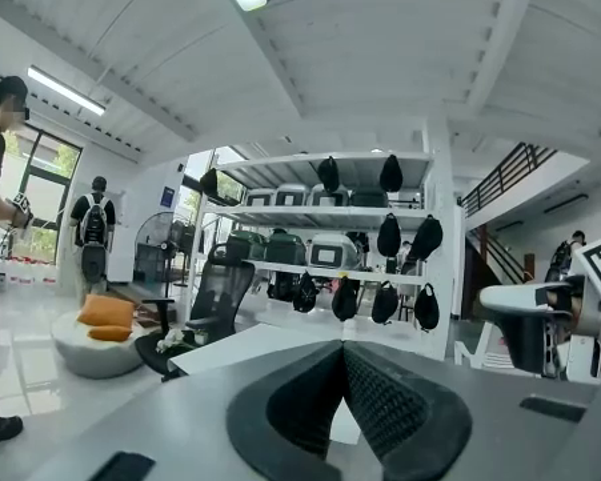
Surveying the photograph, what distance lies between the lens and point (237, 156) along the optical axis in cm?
522.0

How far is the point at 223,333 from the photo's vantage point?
1.232m

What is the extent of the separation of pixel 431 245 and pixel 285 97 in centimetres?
202.0

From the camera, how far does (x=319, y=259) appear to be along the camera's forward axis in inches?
55.18

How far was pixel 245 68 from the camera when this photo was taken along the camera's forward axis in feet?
5.724

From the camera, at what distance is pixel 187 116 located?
100.79 inches

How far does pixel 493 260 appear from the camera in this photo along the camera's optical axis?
3.742m

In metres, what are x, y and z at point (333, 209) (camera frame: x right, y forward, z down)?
(0.221, 1.336, -0.209)

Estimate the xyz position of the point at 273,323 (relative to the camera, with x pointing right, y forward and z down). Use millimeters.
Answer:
(-200, 1376, 581)

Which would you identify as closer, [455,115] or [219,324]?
[219,324]

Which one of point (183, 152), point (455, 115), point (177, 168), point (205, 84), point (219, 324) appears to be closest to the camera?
point (219, 324)

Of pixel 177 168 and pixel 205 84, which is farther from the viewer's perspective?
pixel 177 168

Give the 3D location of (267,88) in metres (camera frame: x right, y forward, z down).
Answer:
(-0.432, 2.007, -1.708)

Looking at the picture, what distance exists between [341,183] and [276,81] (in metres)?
1.199

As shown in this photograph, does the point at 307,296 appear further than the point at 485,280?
No

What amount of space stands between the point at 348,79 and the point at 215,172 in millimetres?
1612

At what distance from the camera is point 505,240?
11.790 feet

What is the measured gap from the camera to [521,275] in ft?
8.852

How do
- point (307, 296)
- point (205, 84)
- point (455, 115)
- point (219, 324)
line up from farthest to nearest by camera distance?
1. point (205, 84)
2. point (455, 115)
3. point (307, 296)
4. point (219, 324)

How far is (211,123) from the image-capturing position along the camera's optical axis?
2.709 metres

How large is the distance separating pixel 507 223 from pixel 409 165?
16.824ft

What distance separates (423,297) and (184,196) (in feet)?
18.868

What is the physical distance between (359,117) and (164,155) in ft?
11.563
